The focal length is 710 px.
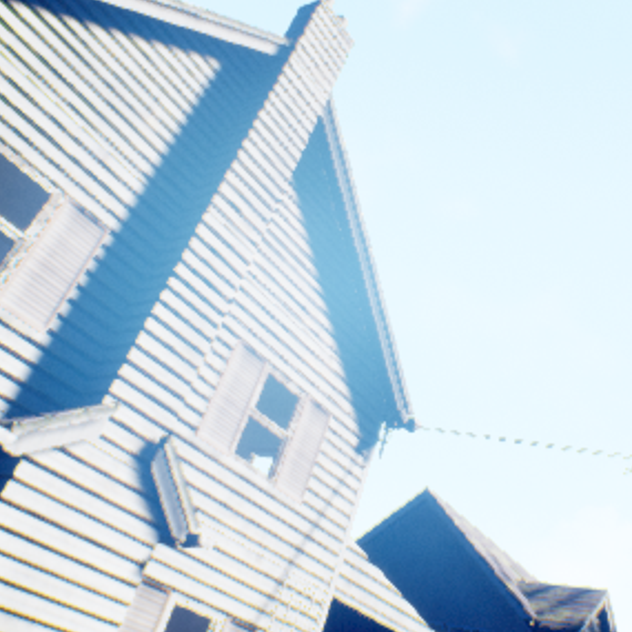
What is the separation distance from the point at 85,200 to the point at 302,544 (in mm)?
6239

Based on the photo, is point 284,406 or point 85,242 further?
point 284,406

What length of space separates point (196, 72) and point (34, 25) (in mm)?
2502

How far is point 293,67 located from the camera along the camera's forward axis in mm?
11834

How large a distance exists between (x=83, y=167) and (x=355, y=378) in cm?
606

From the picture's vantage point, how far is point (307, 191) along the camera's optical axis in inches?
499

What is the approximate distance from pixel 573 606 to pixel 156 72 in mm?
23266

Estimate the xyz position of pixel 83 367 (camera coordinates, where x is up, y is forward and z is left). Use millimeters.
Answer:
(-600, 9204, 2784)

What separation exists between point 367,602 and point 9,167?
9067 millimetres

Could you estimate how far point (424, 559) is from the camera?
2852 centimetres

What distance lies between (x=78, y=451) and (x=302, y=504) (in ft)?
14.6

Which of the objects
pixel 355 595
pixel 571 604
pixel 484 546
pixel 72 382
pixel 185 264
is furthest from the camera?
pixel 484 546

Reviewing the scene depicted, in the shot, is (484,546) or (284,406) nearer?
(284,406)

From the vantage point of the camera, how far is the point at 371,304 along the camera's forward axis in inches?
515

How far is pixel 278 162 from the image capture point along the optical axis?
445 inches

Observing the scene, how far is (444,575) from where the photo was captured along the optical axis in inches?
1085

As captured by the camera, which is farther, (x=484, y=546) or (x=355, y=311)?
(x=484, y=546)

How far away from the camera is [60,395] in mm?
8967

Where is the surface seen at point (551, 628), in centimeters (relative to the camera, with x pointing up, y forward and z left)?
(-1065, 2390, -812)

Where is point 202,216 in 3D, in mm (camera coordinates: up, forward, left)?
(1413, 10129, 1514)

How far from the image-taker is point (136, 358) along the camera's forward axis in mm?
9063

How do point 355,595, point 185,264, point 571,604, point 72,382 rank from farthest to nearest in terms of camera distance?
1. point 571,604
2. point 355,595
3. point 185,264
4. point 72,382

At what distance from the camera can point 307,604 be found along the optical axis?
38.2 ft
